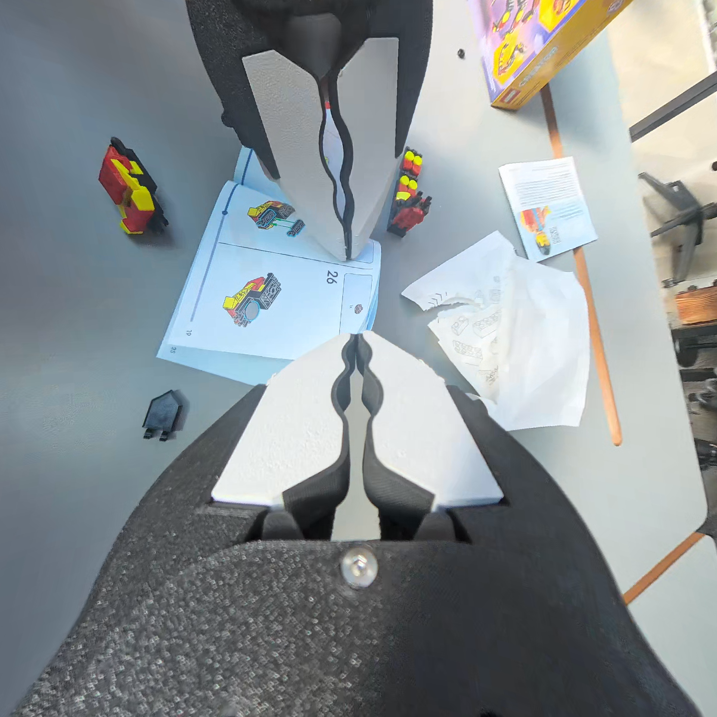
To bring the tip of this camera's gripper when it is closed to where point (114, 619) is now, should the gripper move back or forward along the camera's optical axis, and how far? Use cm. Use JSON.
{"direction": "back", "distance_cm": 9.7}

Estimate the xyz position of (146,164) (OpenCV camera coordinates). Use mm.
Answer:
(-133, -122, 189)

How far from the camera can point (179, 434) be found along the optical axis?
0.598ft

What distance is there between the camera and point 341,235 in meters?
0.163

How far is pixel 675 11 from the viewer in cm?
223.8

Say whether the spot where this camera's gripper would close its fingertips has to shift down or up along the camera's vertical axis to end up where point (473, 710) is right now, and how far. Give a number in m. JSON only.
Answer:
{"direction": "down", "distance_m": 0.053}

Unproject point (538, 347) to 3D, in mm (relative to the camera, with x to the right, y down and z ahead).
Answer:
(143, -9, 239)

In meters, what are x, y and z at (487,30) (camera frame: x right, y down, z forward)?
(0.127, -0.325, 0.297)

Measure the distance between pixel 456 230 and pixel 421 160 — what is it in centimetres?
6.7

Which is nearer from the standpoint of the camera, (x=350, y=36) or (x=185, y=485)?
(x=185, y=485)

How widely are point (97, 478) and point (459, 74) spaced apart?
447 mm

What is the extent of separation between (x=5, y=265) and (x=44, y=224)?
29 millimetres

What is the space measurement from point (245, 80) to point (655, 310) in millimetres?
531

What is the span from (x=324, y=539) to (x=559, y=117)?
1.677 feet

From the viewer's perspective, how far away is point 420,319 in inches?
10.15

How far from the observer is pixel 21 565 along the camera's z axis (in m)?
0.151

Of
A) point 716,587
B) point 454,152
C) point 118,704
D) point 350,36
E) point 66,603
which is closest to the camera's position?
point 118,704

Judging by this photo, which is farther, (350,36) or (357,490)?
(357,490)

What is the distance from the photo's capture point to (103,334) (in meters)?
0.172

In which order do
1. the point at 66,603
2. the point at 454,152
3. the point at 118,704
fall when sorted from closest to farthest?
the point at 118,704, the point at 66,603, the point at 454,152

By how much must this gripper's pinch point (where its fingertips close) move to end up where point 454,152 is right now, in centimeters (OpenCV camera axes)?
(9.3, -18.8, 14.6)

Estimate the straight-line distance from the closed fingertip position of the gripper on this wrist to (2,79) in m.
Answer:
0.243

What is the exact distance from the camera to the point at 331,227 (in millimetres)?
159

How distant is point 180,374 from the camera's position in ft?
0.608

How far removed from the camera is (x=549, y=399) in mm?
243

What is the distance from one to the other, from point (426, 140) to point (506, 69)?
113 millimetres

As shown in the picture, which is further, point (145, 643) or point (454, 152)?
point (454, 152)
